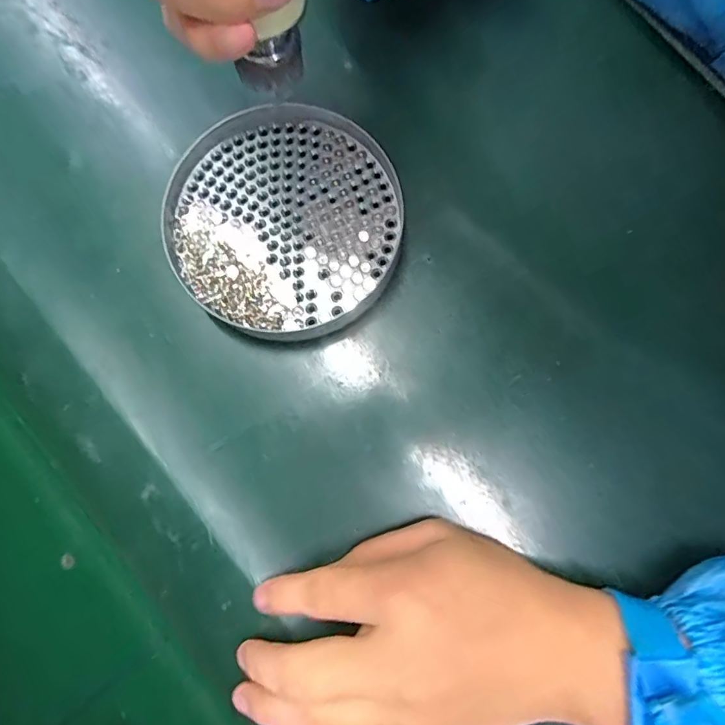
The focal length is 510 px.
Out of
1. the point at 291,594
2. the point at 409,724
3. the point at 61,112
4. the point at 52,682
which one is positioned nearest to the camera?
the point at 409,724

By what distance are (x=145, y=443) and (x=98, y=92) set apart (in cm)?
19.5

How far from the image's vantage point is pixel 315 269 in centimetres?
25.2

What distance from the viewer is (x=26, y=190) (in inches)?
11.14

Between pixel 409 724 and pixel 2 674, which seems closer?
pixel 409 724

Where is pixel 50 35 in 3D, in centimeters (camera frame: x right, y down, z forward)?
(-17.3, -18.1, 29.6)

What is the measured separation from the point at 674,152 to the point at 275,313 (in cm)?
23.8

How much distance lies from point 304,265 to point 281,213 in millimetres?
30

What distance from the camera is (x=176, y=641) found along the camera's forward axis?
0.780ft

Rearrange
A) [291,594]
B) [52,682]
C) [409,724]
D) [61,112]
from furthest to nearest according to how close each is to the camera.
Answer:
[61,112], [52,682], [291,594], [409,724]

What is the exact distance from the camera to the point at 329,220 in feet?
0.841

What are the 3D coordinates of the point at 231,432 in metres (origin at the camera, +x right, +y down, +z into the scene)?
(-0.064, 0.034, 0.251)

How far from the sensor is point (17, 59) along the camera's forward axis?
0.298m

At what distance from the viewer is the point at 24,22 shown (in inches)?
11.79

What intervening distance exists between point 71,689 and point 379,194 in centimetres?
27.6

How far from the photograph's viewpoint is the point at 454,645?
179 mm

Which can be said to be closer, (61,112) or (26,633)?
(26,633)

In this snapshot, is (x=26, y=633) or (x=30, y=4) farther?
(x=30, y=4)

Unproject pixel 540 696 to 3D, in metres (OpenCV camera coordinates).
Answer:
(0.067, 0.126, 0.187)

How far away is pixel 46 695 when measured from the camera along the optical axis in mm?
237

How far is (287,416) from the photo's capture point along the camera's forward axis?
25.7 centimetres

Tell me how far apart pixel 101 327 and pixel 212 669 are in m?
0.171

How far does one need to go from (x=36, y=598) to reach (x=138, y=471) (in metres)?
0.081
